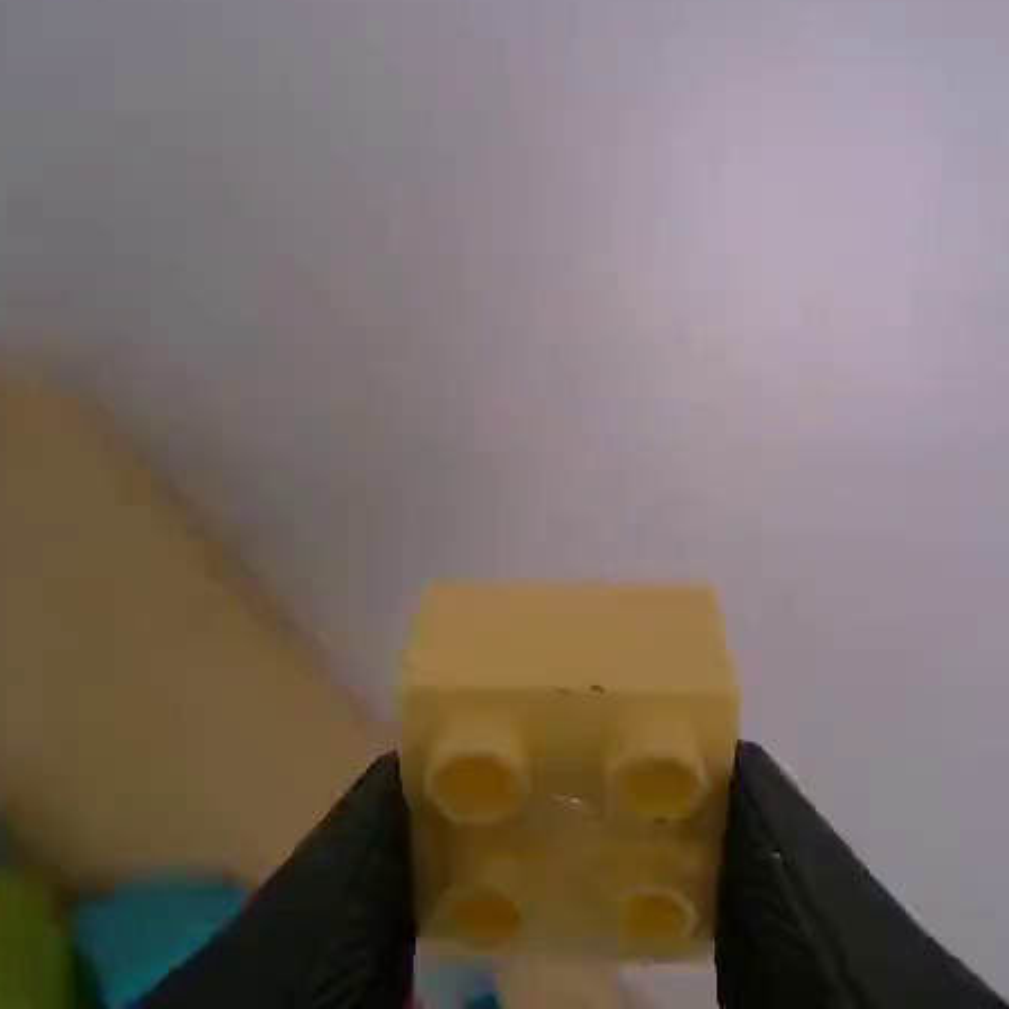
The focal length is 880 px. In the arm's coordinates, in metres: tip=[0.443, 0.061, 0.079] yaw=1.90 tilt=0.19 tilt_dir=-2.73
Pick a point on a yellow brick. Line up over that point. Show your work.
Yellow brick: at (569, 659)
Going straight down, the gripper lands at: (569, 796)
Offset right in the picture ≈ 0.000 m
Offset up in the picture ≈ 0.019 m
Picture right, in the arm's axes = (cos(yaw), sin(yaw)) = (cos(1.90), sin(1.90)) = (-0.323, 0.946)
Picture up, in the arm's axes = (-sin(yaw), cos(yaw)) = (-0.946, -0.323)
Move = offset right · picture right + offset up · picture up = 0.000 · (-0.323, 0.946) + 0.019 · (-0.946, -0.323) = (-0.018, -0.006) m
New position = tip + move = (0.443, 0.061) + (-0.018, -0.006) = (0.425, 0.055) m
Distance to move = √((-0.018)² + (-0.006)²) = 0.019 m
Lined up already (within 0.02 m)? 0.019 < 0.02, so yes
